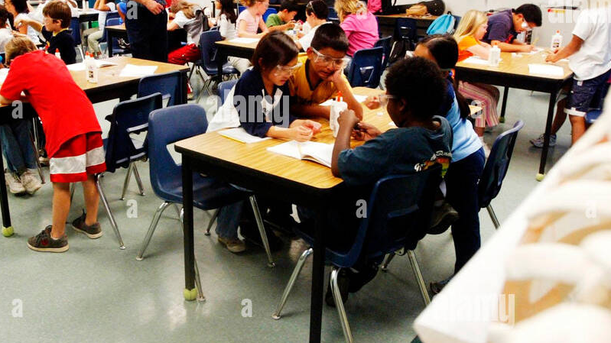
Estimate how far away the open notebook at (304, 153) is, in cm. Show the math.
Opposite edges: (268, 147), (331, 157)
True size ≈ 26.9 cm
Size in the image = √((331 - 268)² + (157 - 147)²) = 64 px
Focal length ≈ 590 px
Distance from the camera = focal length · true size / size in the image = 590 · 26.9 / 64 = 248.0 cm
